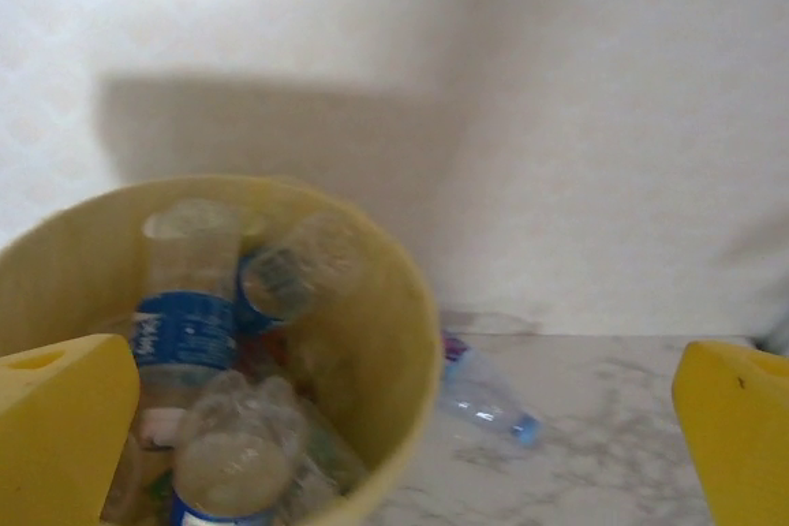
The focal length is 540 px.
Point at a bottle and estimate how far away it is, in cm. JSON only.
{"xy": [478, 394], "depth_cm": 62.4}
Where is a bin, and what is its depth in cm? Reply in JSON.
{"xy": [68, 276], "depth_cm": 34.7}
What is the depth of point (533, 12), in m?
0.446
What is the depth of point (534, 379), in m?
0.695
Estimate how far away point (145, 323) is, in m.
0.325
